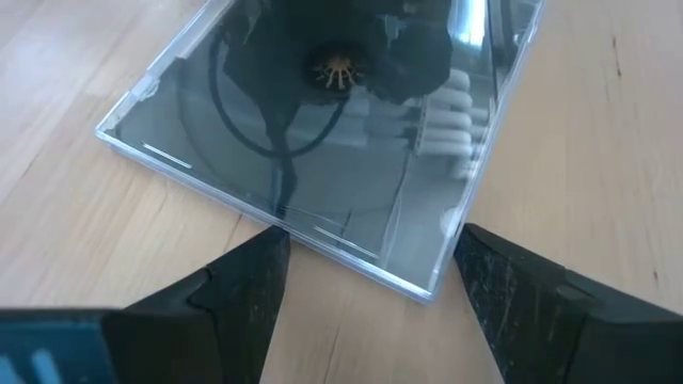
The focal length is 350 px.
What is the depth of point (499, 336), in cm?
8.4
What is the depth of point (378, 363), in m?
0.10
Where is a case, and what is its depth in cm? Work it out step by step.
Location: (314, 107)
Opposite edges: (183, 30), (488, 153)
Size in pixels = sqrt((488 - 183)**2 + (153 - 30)**2) = 329 px
Physical size ~ 12.9 cm
Depth = focal length * physical size / size in pixels = 350 * 12.9 / 329 = 13.7 cm
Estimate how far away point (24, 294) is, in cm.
10.3
